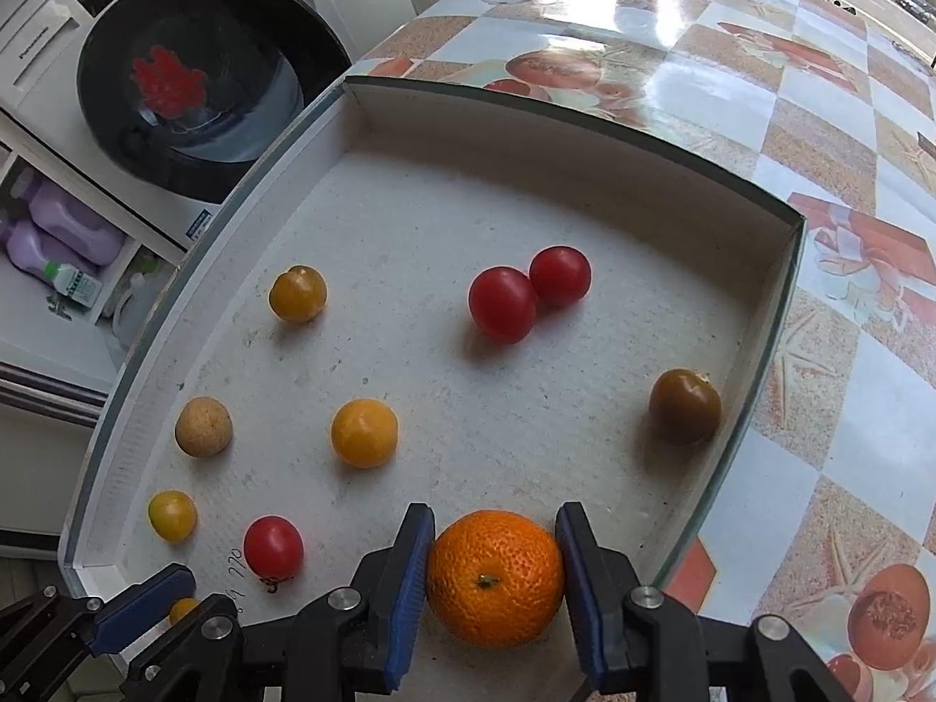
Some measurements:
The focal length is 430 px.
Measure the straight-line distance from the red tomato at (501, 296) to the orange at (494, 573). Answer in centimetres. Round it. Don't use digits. eight centimetres
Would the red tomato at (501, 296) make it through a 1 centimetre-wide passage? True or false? false
